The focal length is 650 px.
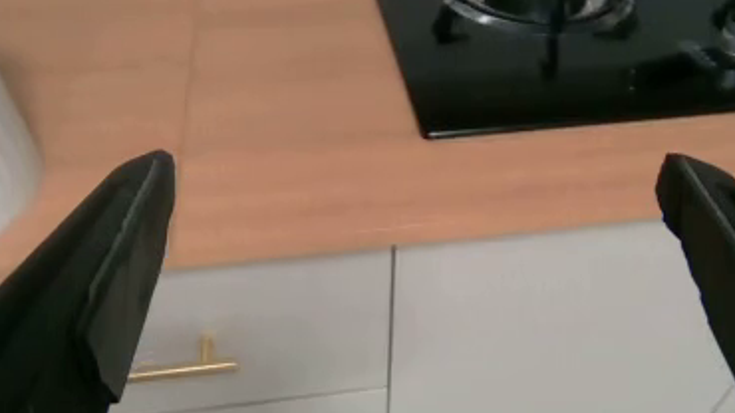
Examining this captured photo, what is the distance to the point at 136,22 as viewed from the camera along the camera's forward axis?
66.5 centimetres

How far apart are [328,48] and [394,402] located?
0.369 m

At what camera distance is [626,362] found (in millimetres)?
712

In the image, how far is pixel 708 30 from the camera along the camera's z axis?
663mm

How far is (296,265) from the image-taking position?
482mm

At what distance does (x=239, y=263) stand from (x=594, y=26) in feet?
1.468

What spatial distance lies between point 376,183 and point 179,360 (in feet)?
0.744

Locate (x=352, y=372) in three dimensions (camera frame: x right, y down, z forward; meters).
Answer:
(-0.014, 0.158, 0.622)

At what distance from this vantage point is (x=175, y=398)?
596mm

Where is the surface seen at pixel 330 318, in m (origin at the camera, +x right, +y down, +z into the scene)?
(-0.031, 0.094, 0.545)

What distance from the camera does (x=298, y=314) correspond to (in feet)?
1.744

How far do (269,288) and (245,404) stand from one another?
0.189m

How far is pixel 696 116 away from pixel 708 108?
16 millimetres

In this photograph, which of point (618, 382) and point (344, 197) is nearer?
point (344, 197)

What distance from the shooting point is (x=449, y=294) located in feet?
1.808

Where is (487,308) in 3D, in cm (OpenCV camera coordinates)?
(10.7, 9.1, 57.8)

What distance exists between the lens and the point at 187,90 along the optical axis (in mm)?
581

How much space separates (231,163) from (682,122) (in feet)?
1.268

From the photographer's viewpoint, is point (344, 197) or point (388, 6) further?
point (388, 6)

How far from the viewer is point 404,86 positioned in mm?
587

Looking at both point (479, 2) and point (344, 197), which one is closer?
point (344, 197)
